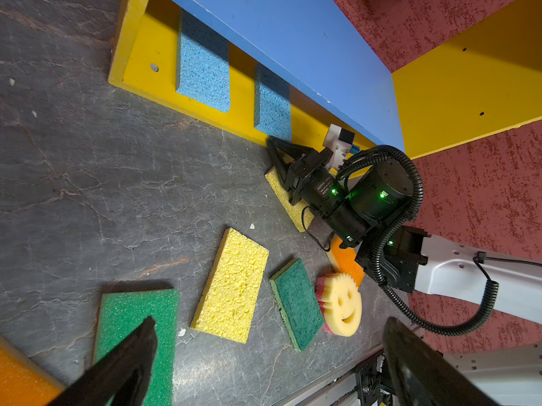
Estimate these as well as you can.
Given the board sponge at column 228, row 300 and the green sponge at column 303, row 317, the farther one from the lens is the green sponge.
In real life, the green sponge at column 303, row 317 is about 12.0 centimetres long.
The blue sponge at column 203, row 48 is at a depth of 32.6 centimetres.
